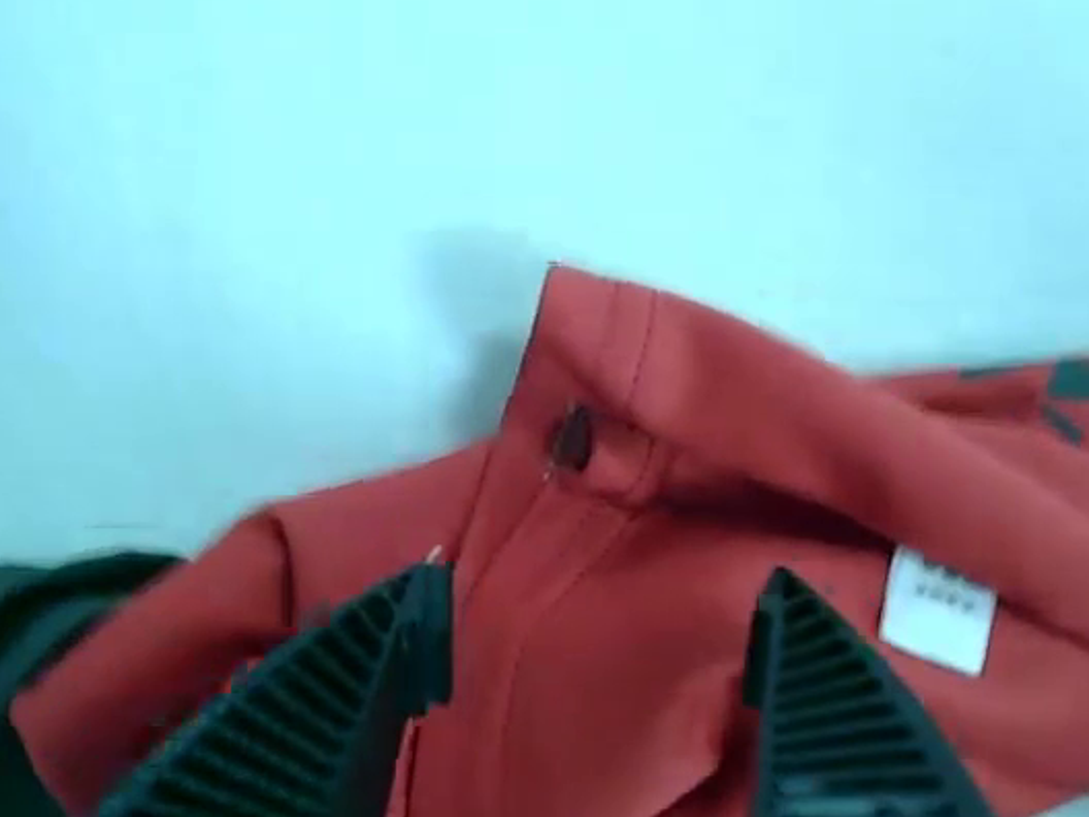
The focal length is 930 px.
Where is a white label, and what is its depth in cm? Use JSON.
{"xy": [929, 609], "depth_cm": 15.8}
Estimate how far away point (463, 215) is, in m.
0.182
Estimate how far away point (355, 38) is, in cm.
18.2
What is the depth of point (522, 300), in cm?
18.2
